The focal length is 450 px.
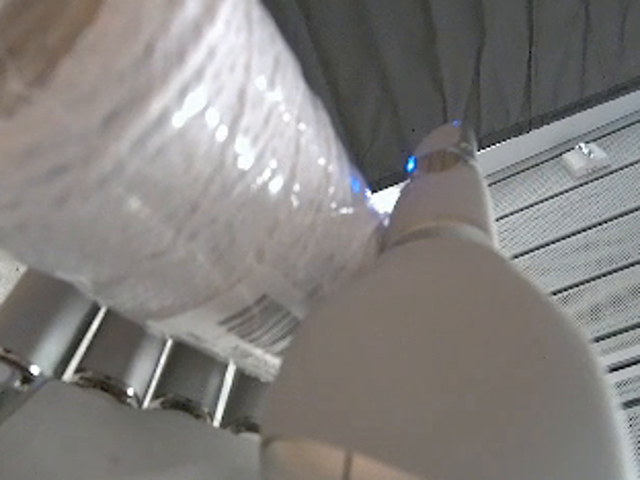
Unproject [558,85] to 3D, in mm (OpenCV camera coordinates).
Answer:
(466, -276, 1024)

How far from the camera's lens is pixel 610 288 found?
62.58 inches

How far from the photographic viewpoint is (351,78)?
0.93m

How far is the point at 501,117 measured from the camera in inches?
41.17

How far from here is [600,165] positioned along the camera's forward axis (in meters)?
1.96

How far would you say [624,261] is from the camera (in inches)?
64.69

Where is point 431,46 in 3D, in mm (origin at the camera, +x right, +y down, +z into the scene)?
(197, -324, 924)

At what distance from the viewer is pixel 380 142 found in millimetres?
1036

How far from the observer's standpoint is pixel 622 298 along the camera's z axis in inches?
61.13

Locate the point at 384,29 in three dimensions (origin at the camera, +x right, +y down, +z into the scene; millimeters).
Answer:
(107, -341, 886)

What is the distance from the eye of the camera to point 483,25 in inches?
36.18

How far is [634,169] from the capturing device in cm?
190.1
